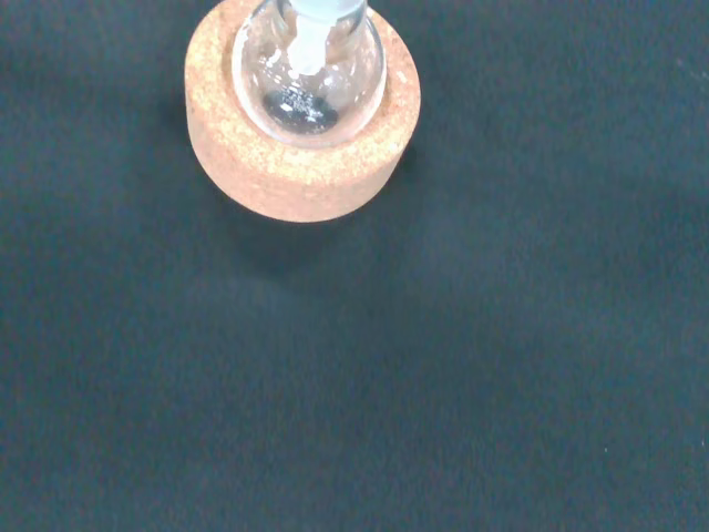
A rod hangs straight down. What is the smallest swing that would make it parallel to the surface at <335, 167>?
86 degrees.
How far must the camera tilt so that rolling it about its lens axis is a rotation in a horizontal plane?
23 degrees.
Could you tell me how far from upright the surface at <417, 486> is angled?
90 degrees.
